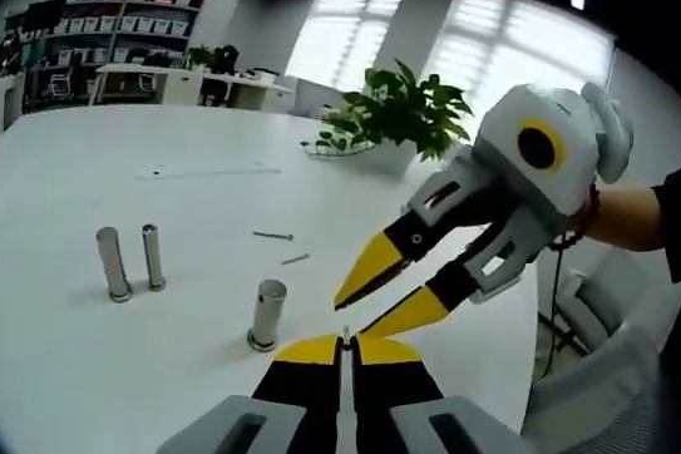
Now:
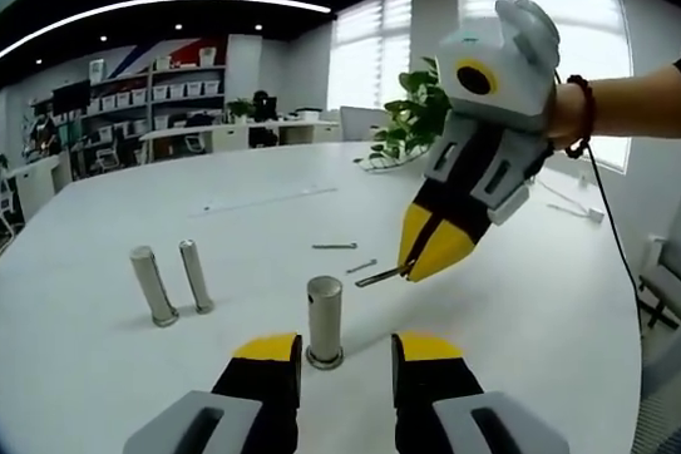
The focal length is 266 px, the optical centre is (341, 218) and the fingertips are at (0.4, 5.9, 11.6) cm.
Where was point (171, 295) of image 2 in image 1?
[127, 271]
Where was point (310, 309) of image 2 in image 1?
[258, 305]
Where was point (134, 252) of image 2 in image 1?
[101, 232]
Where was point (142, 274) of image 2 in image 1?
[105, 251]
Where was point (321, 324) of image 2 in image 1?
[265, 318]
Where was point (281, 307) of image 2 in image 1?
[225, 291]
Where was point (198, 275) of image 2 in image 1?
[156, 257]
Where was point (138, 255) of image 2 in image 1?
[104, 234]
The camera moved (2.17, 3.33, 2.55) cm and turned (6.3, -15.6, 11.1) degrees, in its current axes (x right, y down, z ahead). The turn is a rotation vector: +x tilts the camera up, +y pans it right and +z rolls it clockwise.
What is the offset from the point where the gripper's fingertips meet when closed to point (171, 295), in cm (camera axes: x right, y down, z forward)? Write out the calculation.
Match in image 1: (127, 271)
Lens distortion: too large to triangulate
Depth by eye ≈ 20.3 cm
Right of the camera ≈ -15.8 cm
Down from the camera ≈ 7.2 cm
Offset = (right, down, depth) - fingertips = (-15.8, 7.2, 20.3) - (0.4, 5.9, 11.6) = (-16.2, 1.3, 8.7) cm
Between the fingers? no
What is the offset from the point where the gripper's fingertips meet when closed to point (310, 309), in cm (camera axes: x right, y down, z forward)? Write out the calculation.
Match in image 1: (258, 305)
Lens distortion: too large to triangulate
Depth by eye ≈ 14.3 cm
Right of the camera ≈ -1.7 cm
Down from the camera ≈ 5.1 cm
Offset = (right, down, depth) - fingertips = (-1.7, 5.1, 14.3) - (0.4, 5.9, 11.6) = (-2.1, -0.8, 2.7) cm
Between the fingers? no
